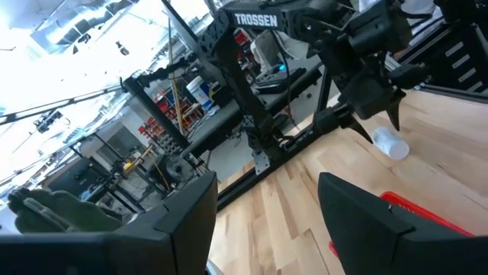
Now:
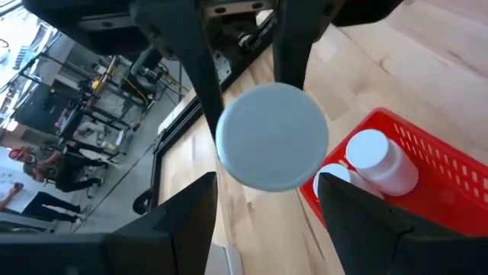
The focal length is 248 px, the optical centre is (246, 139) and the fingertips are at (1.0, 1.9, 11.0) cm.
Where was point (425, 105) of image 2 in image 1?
[422, 197]
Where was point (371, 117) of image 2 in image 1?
[383, 197]
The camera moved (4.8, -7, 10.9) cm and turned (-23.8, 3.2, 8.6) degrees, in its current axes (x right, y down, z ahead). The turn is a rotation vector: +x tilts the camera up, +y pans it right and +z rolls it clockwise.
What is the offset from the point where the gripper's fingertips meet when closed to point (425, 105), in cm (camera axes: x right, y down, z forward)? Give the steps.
In image 1: (422, 197)
Lens distortion: small
Corrected for the turn = (422, 197) rotated by (23.8, -3.2, -8.6) degrees = (403, 67)
Disparity in y = 67 − 105 = -38 px
Pixels from centre = 67 − 139 = -72 px
Depth = (focal length × move down − pixels from centre × move ahead) / disparity = (248 × (-7) − (-72) × 10.9) / (-38) = (-1736 − (-784.8)) / (-38) = -951.2 / (-38) = 25.0 cm
Right of the camera ≈ 18.3 cm
Down from the camera ≈ -3.6 cm
From the fingertips = (right, down, depth) − fingertips = (18.3, -3.6, 25.0) − (1.0, 1.9, 11.0) = (17.3, -5.5, 14.0) cm
Would closing now pinch that exact spot? no
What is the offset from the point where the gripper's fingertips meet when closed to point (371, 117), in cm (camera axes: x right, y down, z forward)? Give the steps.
In image 1: (383, 197)
Lens distortion: small
Corrected for the turn = (383, 197) rotated by (23.8, -3.2, -8.6) degrees = (365, 73)
Disparity in y = 73 − 117 = -44 px
Pixels from centre = 73 − 139 = -66 px
Depth = (focal length × move down − pixels from centre × move ahead) / disparity = (248 × (-7) − (-66) × 10.9) / (-44) = (-1736 − (-719.4)) / (-44) = -1016.6 / (-44) = 23.1 cm
Right of the camera = (x − centre x) × depth / focal length = (371 − 246) × 23.1 / 248 = 11.6 cm
Down from the camera = (y − centre y) × depth / focal length = (117 − 139) × 23.1 / 248 = -2.0 cm
From the fingertips = (right, down, depth) − fingertips = (11.6, -2.0, 23.1) − (1.0, 1.9, 11.0) = (10.6, -3.9, 12.1) cm
Would closing now pinch that exact spot? no
